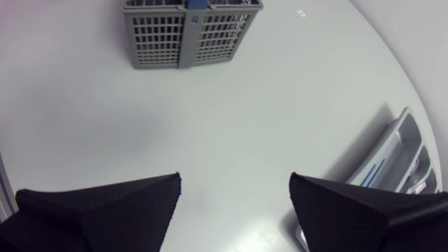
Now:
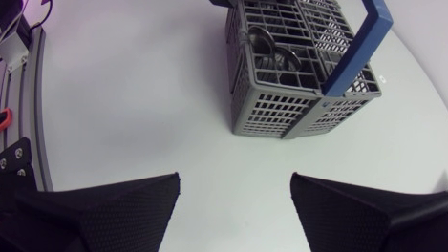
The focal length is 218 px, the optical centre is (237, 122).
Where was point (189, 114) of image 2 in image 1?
[100, 58]
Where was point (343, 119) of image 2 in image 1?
[237, 41]
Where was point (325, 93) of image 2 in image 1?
[187, 6]
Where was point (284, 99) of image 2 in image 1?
[156, 21]
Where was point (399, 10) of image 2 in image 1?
out of view
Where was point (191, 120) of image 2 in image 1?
[101, 63]
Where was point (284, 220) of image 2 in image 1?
[185, 143]
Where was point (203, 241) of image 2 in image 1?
[111, 168]
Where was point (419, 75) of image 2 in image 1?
[353, 15]
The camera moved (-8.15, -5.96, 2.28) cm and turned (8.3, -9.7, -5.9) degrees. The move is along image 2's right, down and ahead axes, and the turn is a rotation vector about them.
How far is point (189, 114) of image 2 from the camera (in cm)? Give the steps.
Same point in image 1: (100, 58)
Lens distortion: too large to triangulate
Depth ≈ 28.1 cm
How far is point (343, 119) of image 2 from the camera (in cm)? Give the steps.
Same point in image 1: (237, 41)
Lens distortion: too large to triangulate
Depth ≈ 25.1 cm
